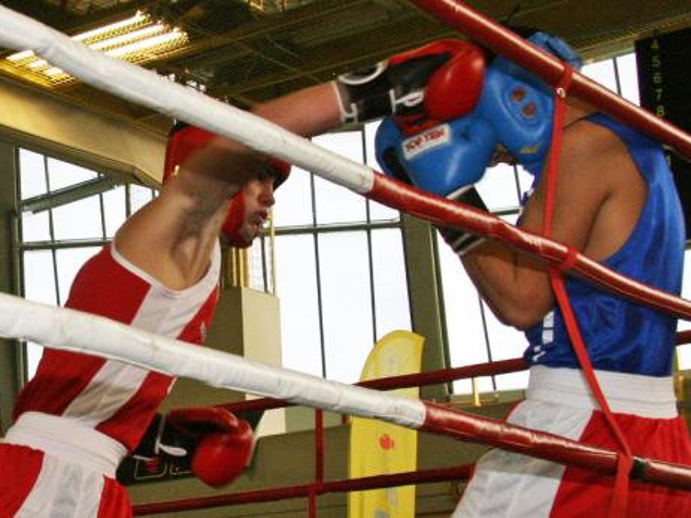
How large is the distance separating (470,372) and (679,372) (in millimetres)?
7000

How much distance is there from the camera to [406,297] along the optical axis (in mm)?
14053

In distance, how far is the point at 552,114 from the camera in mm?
1753

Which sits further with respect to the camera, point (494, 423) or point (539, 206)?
point (539, 206)

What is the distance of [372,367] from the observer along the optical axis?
25.2ft

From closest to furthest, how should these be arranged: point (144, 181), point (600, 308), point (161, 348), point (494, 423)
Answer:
point (161, 348)
point (494, 423)
point (600, 308)
point (144, 181)

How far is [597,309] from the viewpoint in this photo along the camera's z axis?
68.0 inches

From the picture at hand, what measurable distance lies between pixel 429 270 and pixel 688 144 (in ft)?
38.2

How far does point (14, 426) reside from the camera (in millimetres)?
2140

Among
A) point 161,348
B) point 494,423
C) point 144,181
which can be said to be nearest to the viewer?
point 161,348

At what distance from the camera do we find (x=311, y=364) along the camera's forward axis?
574 inches

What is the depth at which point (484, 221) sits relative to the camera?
1399mm

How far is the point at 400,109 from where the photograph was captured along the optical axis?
1554 millimetres

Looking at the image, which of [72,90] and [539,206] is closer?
[539,206]

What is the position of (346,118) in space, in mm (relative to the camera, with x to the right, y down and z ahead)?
(2, -180, 1497)

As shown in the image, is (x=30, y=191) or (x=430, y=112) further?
(x=30, y=191)

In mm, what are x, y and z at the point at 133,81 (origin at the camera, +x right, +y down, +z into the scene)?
(-185, -155, 1018)

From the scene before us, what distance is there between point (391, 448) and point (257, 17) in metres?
3.59

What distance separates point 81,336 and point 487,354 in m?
13.5

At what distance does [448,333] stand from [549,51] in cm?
1184

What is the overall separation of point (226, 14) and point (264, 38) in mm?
528

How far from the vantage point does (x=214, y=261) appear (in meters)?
2.19

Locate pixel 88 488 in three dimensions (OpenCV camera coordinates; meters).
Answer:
(-0.45, 0.40, 2.03)
